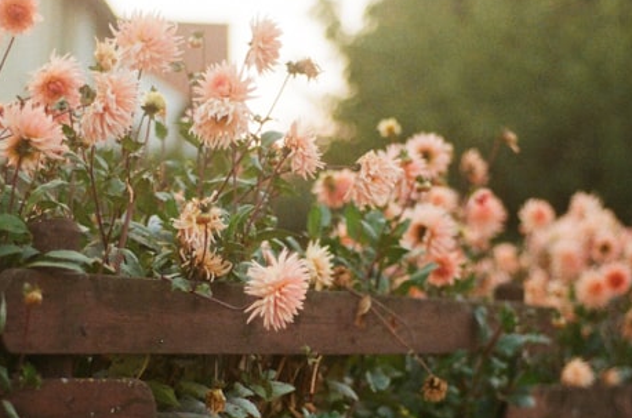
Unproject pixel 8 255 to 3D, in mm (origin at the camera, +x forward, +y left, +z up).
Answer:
(2243, 580, -89)

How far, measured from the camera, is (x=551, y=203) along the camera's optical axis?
10509 mm

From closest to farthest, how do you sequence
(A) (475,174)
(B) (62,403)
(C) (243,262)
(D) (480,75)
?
(B) (62,403) → (C) (243,262) → (A) (475,174) → (D) (480,75)

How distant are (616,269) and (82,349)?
10.6 ft

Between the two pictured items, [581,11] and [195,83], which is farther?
[581,11]

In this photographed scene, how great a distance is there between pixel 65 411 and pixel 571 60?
845 centimetres

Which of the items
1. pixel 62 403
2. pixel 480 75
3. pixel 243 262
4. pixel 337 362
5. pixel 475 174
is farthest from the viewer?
pixel 480 75

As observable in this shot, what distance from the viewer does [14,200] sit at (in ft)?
7.74

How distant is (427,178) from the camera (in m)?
3.68

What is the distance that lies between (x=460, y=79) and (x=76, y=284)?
27.3 feet

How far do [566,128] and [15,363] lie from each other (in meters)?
8.36

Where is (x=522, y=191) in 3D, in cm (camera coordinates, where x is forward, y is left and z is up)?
(1026, -176, 15)

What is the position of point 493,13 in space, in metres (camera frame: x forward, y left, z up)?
(10.49, -1.53, 1.68)

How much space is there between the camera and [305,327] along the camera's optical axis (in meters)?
2.88

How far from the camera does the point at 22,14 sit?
2.58 meters

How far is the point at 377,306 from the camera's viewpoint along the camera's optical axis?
3.20 metres

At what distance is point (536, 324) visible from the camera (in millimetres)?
4230

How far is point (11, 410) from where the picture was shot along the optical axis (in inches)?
79.9

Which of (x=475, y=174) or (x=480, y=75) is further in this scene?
(x=480, y=75)

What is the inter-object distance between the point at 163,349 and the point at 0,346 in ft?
1.21

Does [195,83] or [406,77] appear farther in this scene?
[406,77]

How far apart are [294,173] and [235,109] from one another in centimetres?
36

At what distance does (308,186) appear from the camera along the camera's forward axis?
17.7 feet
